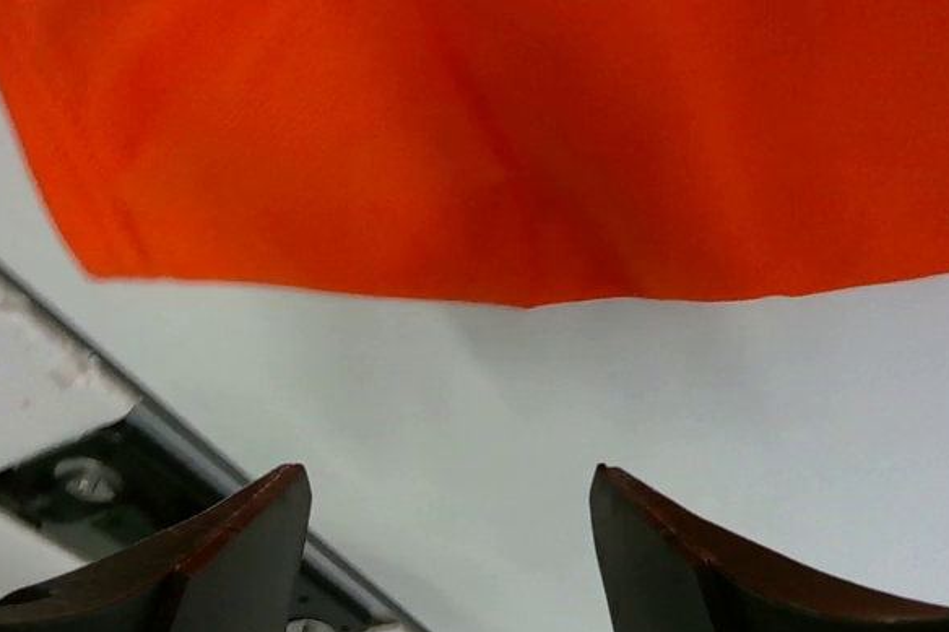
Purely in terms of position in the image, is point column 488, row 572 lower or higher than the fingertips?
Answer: lower
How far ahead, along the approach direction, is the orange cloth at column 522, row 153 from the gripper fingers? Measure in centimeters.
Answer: 8.0 cm
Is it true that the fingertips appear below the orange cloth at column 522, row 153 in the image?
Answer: yes
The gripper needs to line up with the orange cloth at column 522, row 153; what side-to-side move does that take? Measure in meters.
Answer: right: 0.020 m
